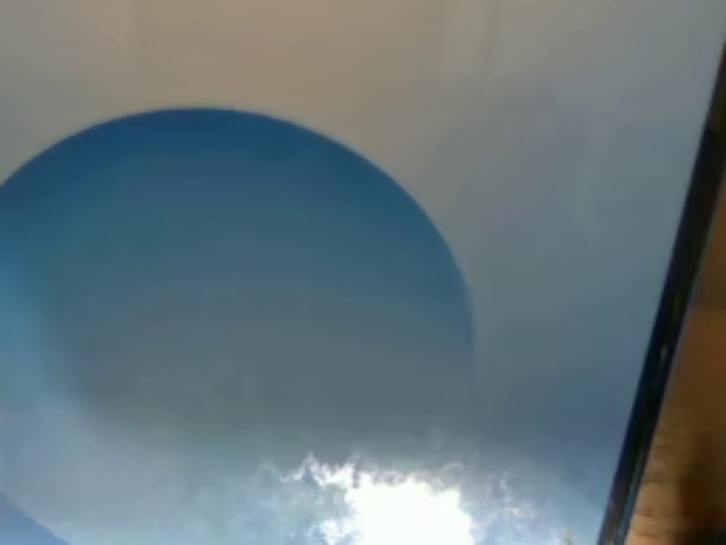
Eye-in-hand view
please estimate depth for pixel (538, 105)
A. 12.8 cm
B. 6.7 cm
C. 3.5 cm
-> B
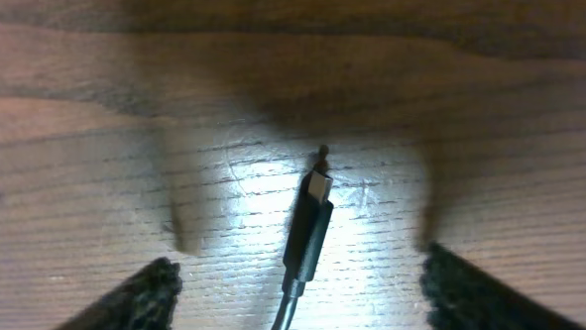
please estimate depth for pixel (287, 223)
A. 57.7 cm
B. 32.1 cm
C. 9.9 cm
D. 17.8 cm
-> C
